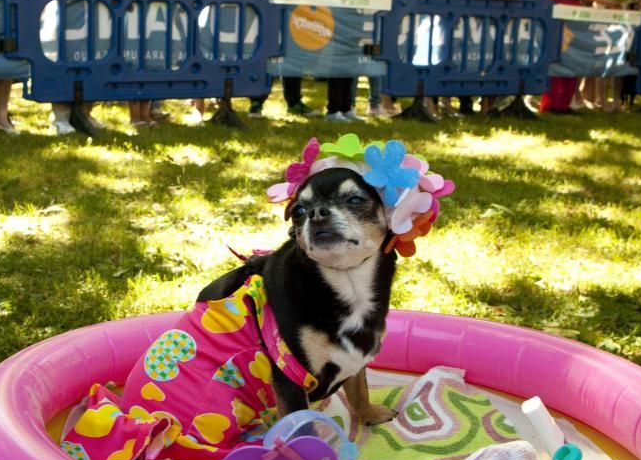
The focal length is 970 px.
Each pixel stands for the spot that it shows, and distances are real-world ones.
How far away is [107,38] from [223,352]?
6383 mm

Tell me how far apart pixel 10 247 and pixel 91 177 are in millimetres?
1651

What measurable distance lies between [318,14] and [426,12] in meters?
1.43

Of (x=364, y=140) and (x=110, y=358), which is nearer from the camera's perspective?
(x=110, y=358)

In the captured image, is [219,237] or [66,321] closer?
[66,321]

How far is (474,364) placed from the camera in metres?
3.63

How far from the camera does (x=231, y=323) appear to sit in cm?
294

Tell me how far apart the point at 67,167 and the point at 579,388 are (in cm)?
476

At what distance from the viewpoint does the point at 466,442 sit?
10.8 ft

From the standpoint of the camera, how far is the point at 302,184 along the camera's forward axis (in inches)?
110

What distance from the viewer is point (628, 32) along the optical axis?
532 inches

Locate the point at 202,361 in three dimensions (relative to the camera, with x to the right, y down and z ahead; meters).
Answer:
(-0.36, 0.40, 2.94)

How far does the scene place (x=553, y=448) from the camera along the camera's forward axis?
289 centimetres

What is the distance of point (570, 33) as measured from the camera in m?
12.7

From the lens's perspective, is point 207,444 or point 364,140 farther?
point 364,140

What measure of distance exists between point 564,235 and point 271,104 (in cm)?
626

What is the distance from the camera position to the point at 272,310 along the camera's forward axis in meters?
2.87

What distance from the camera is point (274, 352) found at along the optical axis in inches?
112

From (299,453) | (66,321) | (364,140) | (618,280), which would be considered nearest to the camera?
(299,453)

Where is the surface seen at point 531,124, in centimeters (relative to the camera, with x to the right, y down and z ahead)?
(240, -120, 1119)

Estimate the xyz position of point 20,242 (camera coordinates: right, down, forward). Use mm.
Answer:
(-1693, 72, 5388)

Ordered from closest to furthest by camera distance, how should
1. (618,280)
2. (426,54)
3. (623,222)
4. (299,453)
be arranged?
(299,453)
(618,280)
(623,222)
(426,54)

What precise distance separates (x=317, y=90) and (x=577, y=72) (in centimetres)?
354
